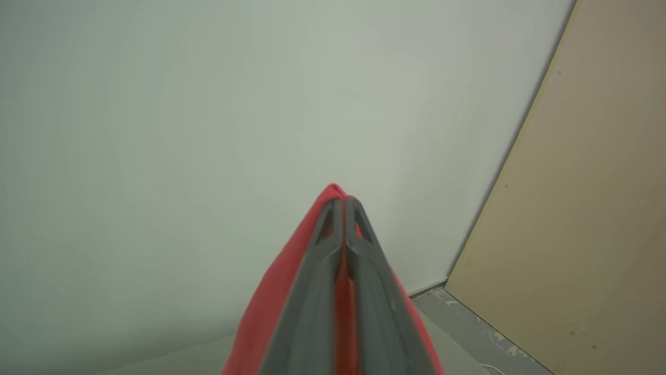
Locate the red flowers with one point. Not in the image
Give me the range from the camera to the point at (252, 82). Roughly 475 mm
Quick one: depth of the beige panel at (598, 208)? Roughly 925 mm
